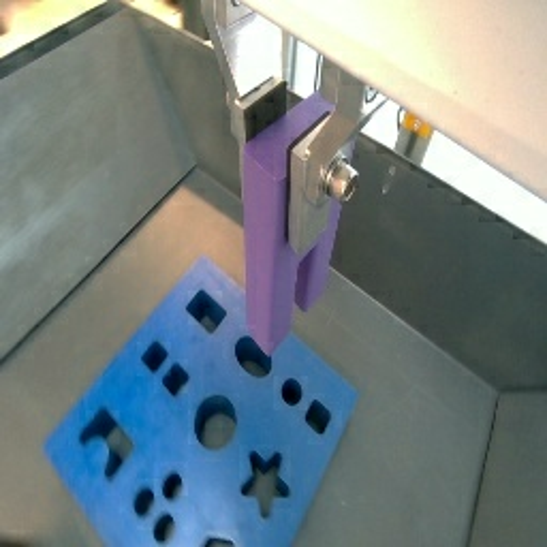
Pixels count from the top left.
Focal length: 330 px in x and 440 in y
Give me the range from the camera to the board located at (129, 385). around 34.9 cm
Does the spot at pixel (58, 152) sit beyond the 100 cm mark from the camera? no
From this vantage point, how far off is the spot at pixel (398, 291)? around 44.2 cm
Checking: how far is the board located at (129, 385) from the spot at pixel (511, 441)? around 41.8 cm
